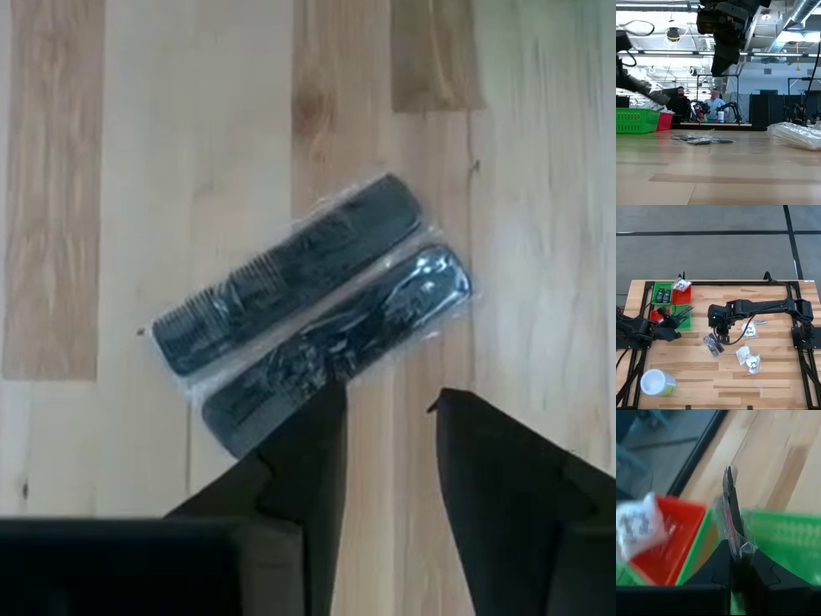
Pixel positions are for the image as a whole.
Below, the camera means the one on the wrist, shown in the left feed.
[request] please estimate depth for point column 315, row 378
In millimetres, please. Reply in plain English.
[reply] From the viewpoint of this photo, point column 315, row 378 is 236 mm away.
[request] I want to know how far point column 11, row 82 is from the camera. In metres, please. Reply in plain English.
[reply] The distance from the camera to point column 11, row 82 is 0.266 m.
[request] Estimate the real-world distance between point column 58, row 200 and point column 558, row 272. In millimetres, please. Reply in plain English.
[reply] Going straight from point column 58, row 200 to point column 558, row 272 covers 222 mm.
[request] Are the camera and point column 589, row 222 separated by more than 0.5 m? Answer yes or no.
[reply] no
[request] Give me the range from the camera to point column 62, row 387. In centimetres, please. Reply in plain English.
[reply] In camera coordinates, point column 62, row 387 has a depth of 25.5 cm.
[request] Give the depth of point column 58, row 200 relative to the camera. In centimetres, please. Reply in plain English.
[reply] The distance between the lens and point column 58, row 200 is 25.9 cm.
